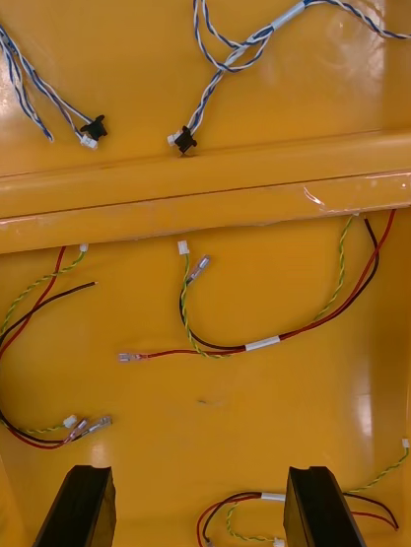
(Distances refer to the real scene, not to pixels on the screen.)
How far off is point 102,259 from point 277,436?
6.97 inches

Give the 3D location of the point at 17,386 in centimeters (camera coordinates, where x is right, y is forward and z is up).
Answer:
(-13.0, 26.2, -7.8)

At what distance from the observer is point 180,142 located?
219 mm

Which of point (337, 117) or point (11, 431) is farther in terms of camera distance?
point (11, 431)

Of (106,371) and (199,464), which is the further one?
(199,464)

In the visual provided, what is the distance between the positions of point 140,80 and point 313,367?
209 mm

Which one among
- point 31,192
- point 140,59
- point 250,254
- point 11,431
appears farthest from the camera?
point 11,431

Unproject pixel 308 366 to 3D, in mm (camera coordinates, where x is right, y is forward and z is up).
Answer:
(70, 266, -64)

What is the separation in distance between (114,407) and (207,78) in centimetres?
21.7

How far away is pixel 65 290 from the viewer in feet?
0.804

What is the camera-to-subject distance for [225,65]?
21.0cm

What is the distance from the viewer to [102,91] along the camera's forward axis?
0.217m

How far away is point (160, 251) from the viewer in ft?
0.791

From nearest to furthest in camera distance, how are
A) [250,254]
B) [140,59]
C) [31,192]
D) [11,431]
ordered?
[31,192], [140,59], [250,254], [11,431]

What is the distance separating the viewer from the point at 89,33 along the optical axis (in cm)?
20.9

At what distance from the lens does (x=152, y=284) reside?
0.246 meters

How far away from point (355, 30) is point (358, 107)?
0.039m

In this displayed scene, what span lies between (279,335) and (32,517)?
24.0 cm

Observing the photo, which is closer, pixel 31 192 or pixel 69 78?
pixel 31 192

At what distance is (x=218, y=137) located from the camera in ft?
0.740

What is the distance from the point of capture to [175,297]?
0.249 meters

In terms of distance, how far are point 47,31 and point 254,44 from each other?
0.361ft

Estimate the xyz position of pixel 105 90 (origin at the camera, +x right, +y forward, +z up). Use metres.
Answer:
(-0.055, 0.217, 0.101)
